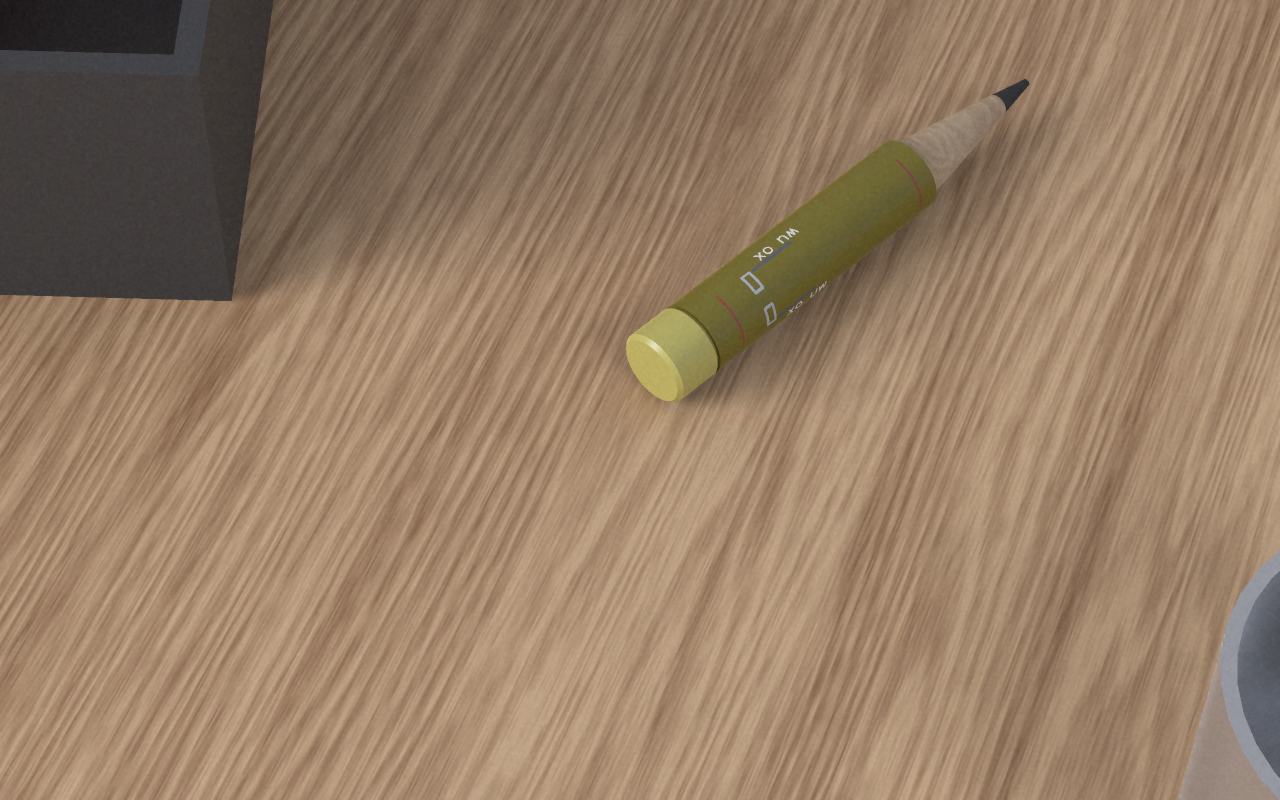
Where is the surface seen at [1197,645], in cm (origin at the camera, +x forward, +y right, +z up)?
(68.2, 11.8, -5.2)

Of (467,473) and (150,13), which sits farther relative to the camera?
(150,13)

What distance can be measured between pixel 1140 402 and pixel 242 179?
0.214 meters

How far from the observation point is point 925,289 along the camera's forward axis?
741 mm

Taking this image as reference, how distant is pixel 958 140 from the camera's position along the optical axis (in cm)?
75.1

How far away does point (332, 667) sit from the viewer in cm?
67.7

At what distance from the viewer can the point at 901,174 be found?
2.425 feet

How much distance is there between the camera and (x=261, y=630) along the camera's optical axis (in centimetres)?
68.2

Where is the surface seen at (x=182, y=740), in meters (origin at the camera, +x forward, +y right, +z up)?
(0.665, -0.095, -0.071)

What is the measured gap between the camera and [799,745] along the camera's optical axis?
666 mm

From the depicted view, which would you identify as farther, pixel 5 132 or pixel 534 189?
pixel 534 189

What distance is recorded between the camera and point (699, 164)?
2.507 feet

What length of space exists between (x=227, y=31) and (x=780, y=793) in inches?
8.35

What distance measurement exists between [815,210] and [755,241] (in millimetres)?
16

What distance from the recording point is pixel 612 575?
0.691m

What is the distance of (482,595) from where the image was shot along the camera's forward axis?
27.09 inches

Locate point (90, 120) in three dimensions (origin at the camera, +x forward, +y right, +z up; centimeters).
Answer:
(69.0, -11.8, 6.0)

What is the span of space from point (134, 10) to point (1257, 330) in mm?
283

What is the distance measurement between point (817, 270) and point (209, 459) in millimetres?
143

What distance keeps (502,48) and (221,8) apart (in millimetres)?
98
